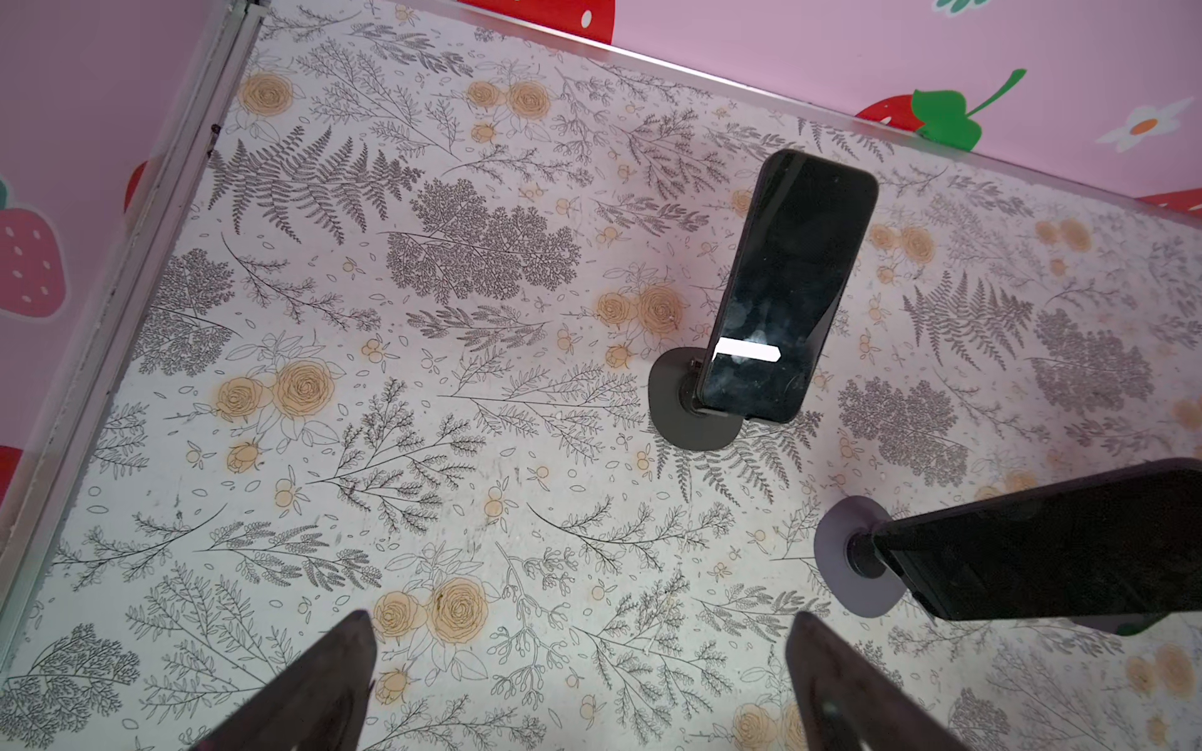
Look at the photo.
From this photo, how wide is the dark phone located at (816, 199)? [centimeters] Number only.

7.0

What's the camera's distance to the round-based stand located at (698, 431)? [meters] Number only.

0.331

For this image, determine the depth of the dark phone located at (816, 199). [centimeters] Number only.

23.6

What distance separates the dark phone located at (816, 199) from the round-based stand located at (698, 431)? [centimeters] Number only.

16.7

